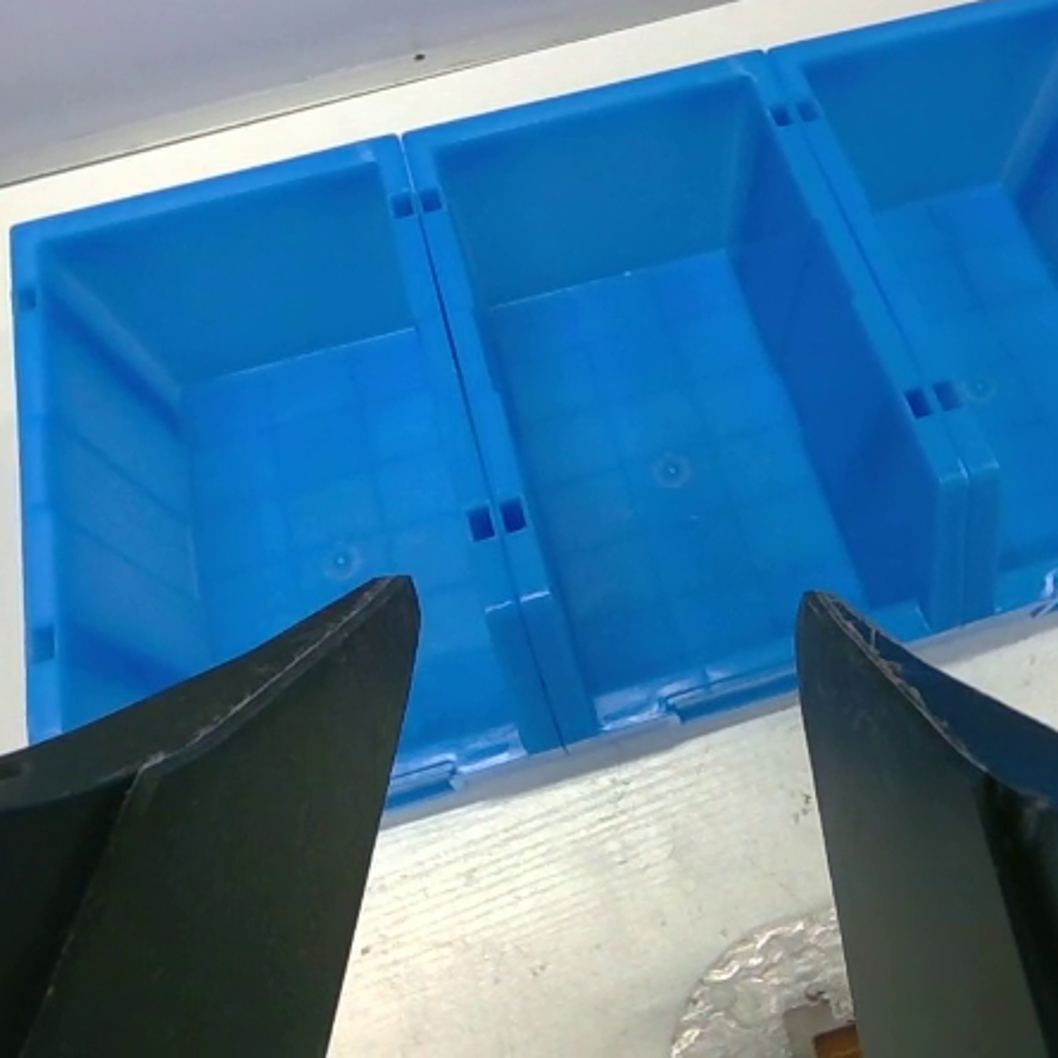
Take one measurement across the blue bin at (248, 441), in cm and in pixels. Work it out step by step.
Actual size ≈ 14.8 cm
Edges: (25, 556), (473, 449)
Size in pixels = √((473 - 25)² + (556 - 449)²) = 461 px
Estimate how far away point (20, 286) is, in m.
0.34
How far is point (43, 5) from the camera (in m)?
0.47
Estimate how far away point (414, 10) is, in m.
0.54
